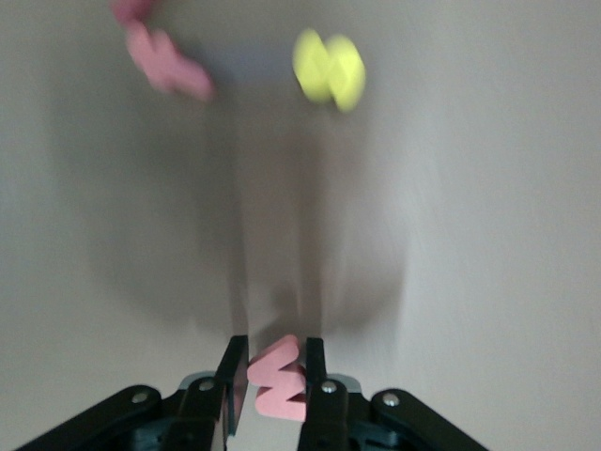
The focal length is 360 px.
**Depth to the point at 473,328, please. No need to be exact.**
About 6 inches from the camera.

**camera to the point at 261,261 distance pls
No need to be exact.**
Its depth is about 6 inches.

**How far off is the point at 285,149 from whoever took this picture? No need to be exact.**
I'd say 6 inches.

